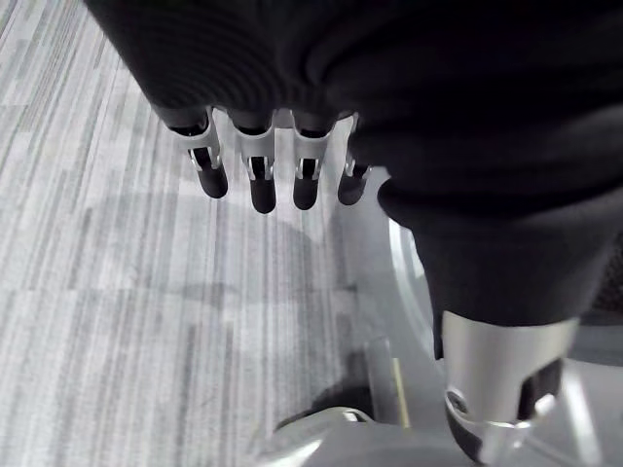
Prompt: If you measured from the camera, how much farther would the spot at pixel x=512, y=442 be than the spot at pixel x=571, y=22? Answer in cm.
Response: Roughly 6.5 centimeters

Prompt: At what distance from the camera does the spot at pixel x=572, y=291 appear? Answer in cm.
Response: Roughly 5.5 centimeters

Prompt: The spot at pixel x=25, y=433 is how far from the spot at pixel x=571, y=22? Answer in cm.
Response: Roughly 70.3 centimeters

Prompt: Find the distance between the spot at pixel x=18, y=191 and the camera. Answer in cm.
Response: Roughly 58.9 centimeters

Prompt: What's the distance to the spot at pixel x=25, y=433 from the camera position? Answer in cm.
Response: Roughly 43.9 centimeters

Prompt: What's the 3D distance the spot at pixel x=18, y=191 to the spot at pixel x=512, y=442? Answer in cm.
Response: Roughly 85.0 centimeters

